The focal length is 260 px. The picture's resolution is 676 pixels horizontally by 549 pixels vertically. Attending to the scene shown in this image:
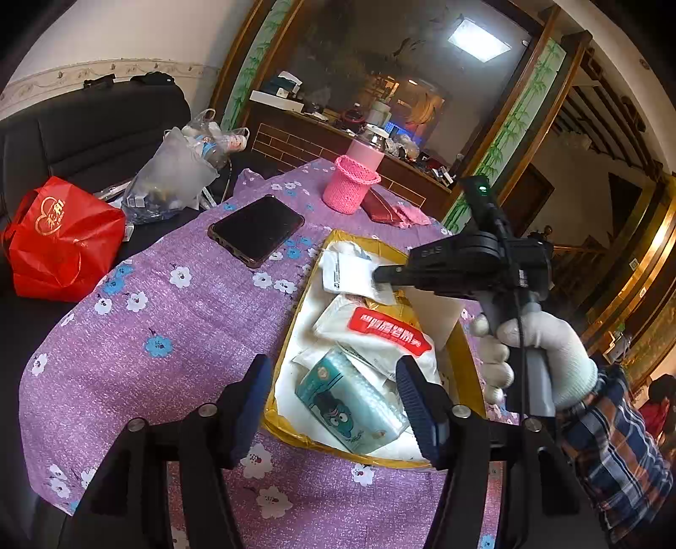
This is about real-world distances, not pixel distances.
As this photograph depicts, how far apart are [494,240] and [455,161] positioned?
54.89 inches

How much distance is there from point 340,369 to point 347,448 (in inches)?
2.49

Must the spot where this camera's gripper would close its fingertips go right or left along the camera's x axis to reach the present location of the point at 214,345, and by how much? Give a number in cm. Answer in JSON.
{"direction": "left", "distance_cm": 9.8}

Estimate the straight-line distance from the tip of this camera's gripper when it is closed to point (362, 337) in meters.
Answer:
0.08

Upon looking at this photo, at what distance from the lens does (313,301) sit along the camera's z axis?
0.902ft

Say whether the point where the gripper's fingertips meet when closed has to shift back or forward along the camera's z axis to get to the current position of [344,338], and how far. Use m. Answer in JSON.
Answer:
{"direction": "forward", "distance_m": 0.079}

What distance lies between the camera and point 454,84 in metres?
0.96

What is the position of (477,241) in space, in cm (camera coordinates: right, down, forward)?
(10.2, -3.6, 16.3)

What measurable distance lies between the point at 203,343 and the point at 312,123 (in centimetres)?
128.2

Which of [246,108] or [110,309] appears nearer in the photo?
[110,309]

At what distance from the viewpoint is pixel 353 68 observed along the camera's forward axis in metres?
1.04

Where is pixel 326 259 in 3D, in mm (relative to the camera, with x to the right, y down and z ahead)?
(-8, -36, 286)

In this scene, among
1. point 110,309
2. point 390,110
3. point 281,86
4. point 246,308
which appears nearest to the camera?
point 110,309

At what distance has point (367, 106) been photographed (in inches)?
46.03

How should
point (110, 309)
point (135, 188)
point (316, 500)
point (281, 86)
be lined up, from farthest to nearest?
1. point (281, 86)
2. point (135, 188)
3. point (110, 309)
4. point (316, 500)

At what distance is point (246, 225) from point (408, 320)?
0.741 ft

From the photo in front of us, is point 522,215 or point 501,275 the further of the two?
point 522,215

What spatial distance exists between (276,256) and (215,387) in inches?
7.44

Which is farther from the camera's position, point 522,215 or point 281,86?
point 522,215

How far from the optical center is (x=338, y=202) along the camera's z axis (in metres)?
0.49

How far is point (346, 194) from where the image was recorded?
1.566 ft

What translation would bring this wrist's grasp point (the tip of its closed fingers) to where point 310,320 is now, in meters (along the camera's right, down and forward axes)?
(-0.023, -0.006, 0.126)

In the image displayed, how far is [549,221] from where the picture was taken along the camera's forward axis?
3.40 metres

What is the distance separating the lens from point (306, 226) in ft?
1.30

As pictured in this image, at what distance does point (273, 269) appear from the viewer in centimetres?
29.4

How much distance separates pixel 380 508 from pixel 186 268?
0.28 m

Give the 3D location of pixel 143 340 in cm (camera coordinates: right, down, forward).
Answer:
(-14.8, 3.8, 16.0)
